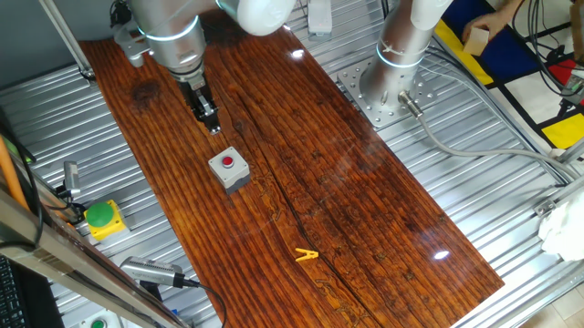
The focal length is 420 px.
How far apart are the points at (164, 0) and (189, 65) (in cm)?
14.3
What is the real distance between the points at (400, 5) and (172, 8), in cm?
54.3
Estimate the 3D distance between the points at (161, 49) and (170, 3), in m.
0.100
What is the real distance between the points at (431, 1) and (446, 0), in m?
0.051
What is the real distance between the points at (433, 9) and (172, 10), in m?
0.568
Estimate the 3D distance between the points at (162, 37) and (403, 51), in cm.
60.3
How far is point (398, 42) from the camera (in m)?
1.014
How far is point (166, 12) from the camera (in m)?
0.629
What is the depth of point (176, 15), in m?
0.642
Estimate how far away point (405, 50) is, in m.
1.026
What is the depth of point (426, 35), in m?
0.992
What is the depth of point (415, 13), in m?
0.916
